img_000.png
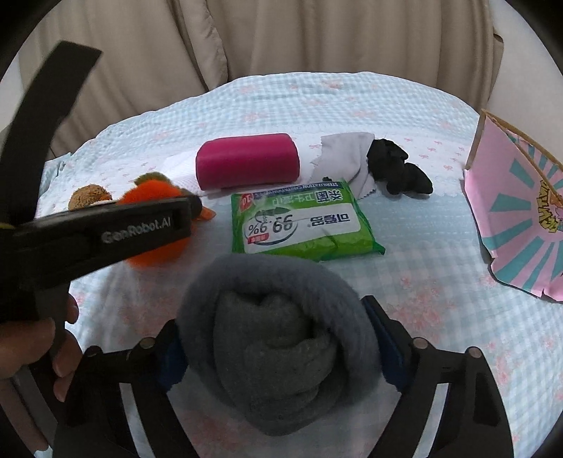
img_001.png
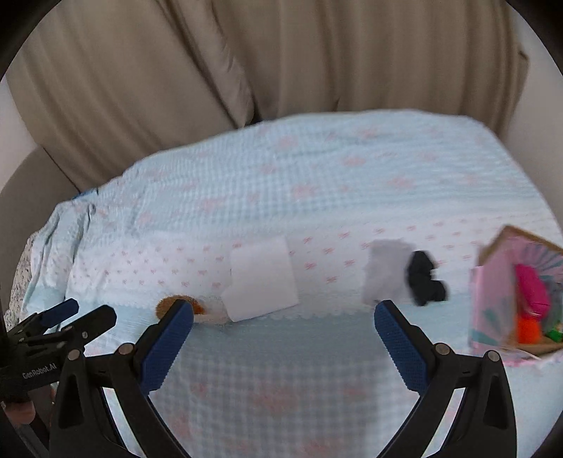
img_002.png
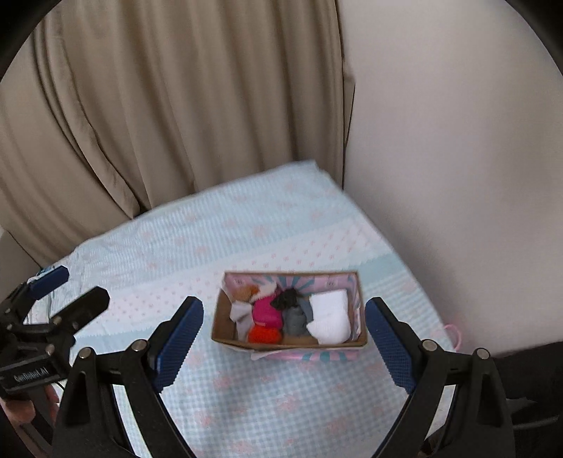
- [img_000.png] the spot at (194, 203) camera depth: 0.163 metres.
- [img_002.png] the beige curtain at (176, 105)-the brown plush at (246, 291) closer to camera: The brown plush.
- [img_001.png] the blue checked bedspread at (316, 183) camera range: 0.388 metres.
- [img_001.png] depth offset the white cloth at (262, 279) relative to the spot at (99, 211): -0.226 metres.
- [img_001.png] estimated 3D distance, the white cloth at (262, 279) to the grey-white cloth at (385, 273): 0.176 metres.
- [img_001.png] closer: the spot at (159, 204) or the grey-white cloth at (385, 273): The grey-white cloth at (385, 273).
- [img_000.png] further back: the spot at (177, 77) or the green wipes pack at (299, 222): The spot at (177, 77).
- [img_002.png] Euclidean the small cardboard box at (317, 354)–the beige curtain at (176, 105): 0.895 metres.
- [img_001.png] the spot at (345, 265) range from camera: 0.295 metres.
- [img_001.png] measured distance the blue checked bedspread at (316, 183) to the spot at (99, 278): 0.540 metres.
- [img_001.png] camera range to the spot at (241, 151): 0.479 metres.
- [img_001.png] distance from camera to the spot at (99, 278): 0.375 metres.
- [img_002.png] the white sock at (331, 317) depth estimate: 0.430 metres.
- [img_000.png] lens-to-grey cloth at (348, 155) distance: 0.233 metres.
